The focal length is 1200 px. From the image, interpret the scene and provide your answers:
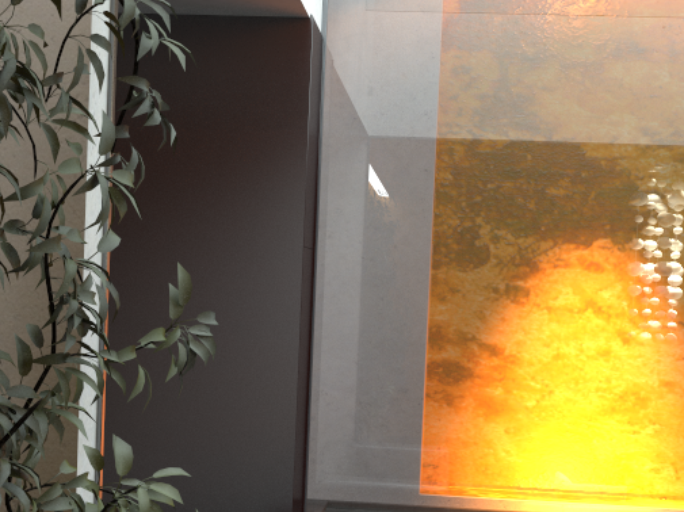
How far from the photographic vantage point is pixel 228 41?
18.0ft

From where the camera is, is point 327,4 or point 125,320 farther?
point 327,4

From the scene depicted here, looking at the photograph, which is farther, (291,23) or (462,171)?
(462,171)

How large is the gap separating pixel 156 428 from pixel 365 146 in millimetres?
1685

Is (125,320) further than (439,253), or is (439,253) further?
(439,253)

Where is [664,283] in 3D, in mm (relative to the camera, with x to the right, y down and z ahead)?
(1536, 134, 5734)

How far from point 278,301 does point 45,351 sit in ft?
10.5

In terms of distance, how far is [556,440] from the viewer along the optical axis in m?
5.75

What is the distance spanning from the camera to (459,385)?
580cm

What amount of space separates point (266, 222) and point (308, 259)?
0.33 m

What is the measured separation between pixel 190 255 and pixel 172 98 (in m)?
0.71

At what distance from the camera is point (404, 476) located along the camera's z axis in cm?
581

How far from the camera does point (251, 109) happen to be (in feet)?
17.9

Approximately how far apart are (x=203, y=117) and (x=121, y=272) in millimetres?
798

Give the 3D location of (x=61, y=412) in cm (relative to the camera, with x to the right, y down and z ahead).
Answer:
(-44, 25, 188)

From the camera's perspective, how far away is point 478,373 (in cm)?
580

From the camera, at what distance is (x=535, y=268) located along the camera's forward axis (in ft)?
19.0

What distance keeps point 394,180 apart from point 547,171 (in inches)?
28.9

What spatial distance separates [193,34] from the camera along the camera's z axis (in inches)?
216

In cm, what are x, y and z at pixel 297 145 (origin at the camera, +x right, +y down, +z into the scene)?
(-20, -49, 543)

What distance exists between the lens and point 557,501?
5.74 m
